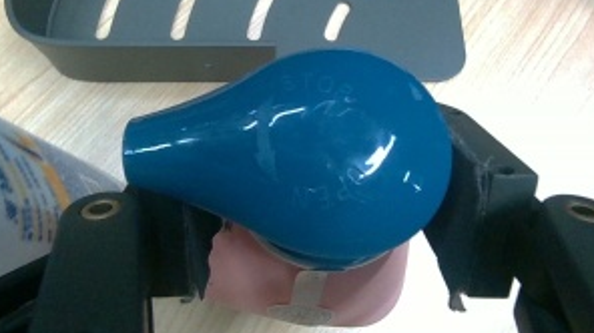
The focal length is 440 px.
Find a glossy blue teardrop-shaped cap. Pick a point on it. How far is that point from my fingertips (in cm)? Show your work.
Where the fingertips would meet: at (312, 149), depth ~ 11.4 cm
Glossy blue teardrop-shaped cap: at (306, 153), depth ~ 7.6 cm
Forward = object depth - fingertip depth = 7.6 - 11.4 = -3.8 cm
Right of the fingertips ~ -0.4 cm
Down from the fingertips ~ -0.2 cm
Total distance = sqrt(forward**2 + right**2 + down**2) = sqrt((-3.8)**2 + (-0.4)**2 + (-0.2)**2) = 3.8 cm
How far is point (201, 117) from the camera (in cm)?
8.3
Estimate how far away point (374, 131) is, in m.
0.077
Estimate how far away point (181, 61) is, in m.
0.201
